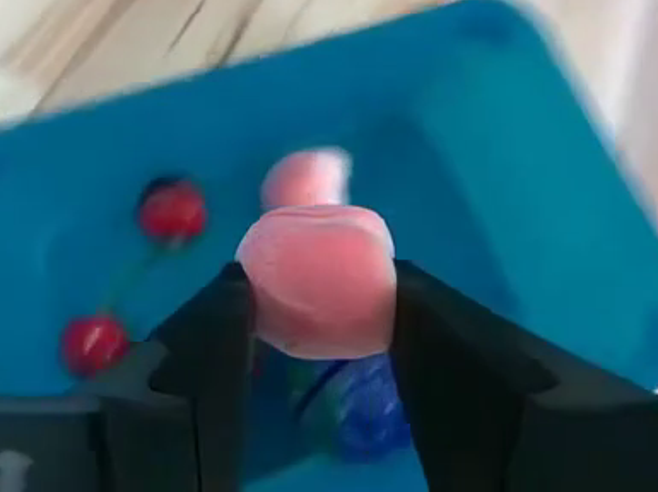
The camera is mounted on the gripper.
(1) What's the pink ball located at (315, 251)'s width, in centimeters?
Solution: Approx. 2.5cm.
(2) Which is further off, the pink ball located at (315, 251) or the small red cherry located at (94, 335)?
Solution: The small red cherry.
